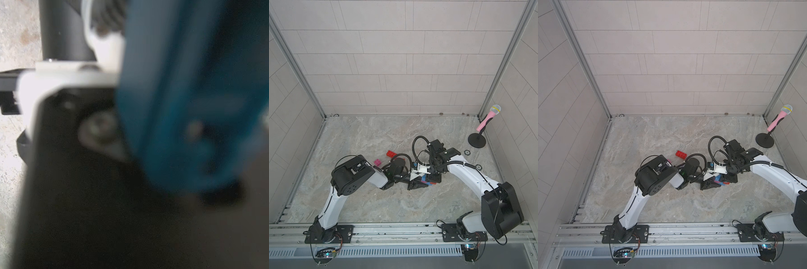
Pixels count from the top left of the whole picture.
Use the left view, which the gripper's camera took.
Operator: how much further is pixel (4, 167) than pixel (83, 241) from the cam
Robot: 130 mm
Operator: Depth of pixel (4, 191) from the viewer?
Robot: 154 mm
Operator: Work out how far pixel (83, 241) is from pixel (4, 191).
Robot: 177 mm
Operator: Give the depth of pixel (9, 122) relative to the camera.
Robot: 148 mm
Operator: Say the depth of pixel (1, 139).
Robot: 149 mm
